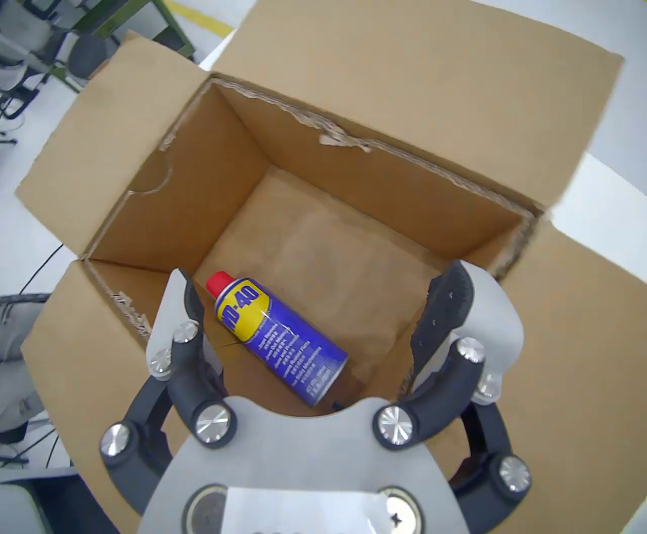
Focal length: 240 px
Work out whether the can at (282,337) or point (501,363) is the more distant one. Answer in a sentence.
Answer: When the can at (282,337) and point (501,363) are compared by camera distance, the farther is the can at (282,337).
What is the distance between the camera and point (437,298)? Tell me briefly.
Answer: Looking through the camera, point (437,298) is about 9.4 cm away.
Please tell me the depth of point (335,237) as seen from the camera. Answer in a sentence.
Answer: By my estimate, point (335,237) is 32.5 cm from the camera.
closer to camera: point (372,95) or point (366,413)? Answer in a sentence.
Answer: In the depth comparison of point (372,95) and point (366,413), the closer one is point (366,413).
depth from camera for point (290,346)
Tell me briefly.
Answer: The image puts point (290,346) at a depth of 24.9 cm.
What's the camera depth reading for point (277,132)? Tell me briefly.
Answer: Point (277,132) is at a depth of 25.4 cm.
